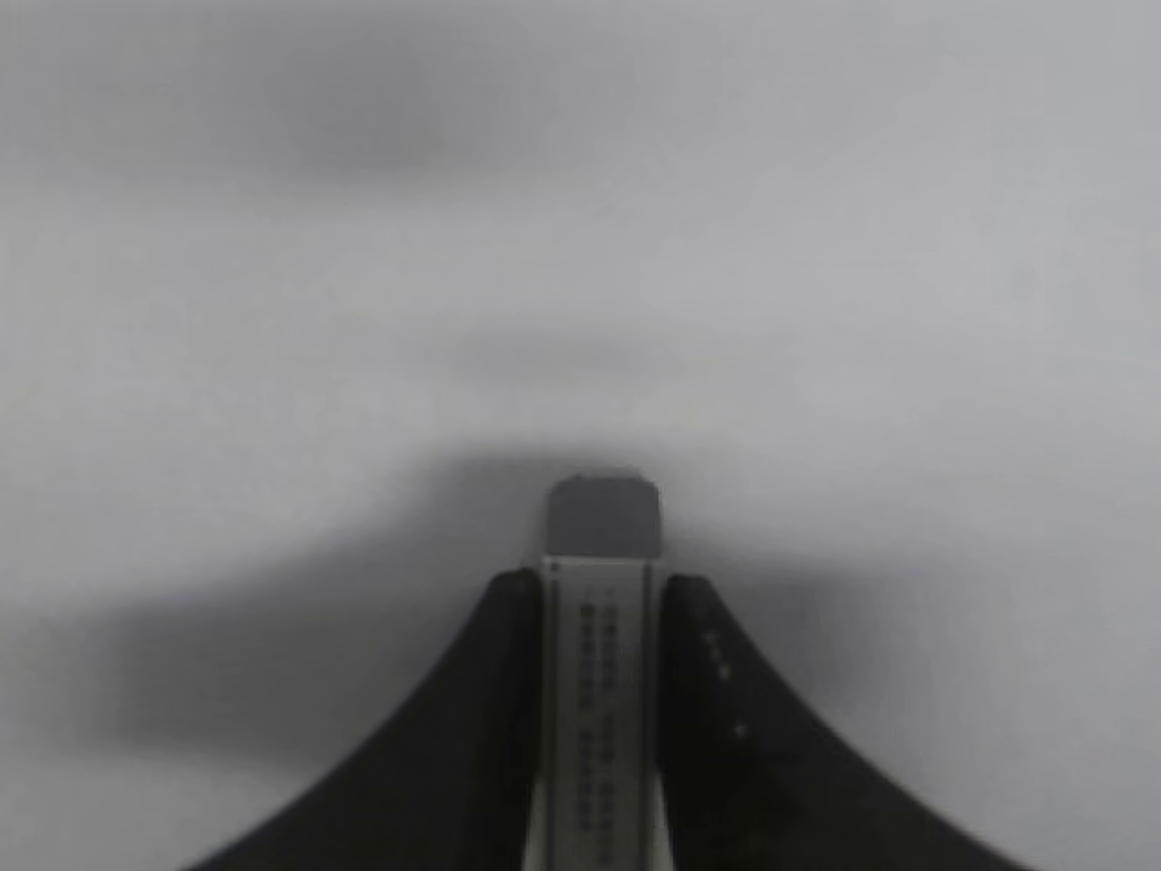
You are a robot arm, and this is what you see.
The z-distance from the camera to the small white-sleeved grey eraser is 0.110 m.
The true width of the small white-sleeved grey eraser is 0.015 m.
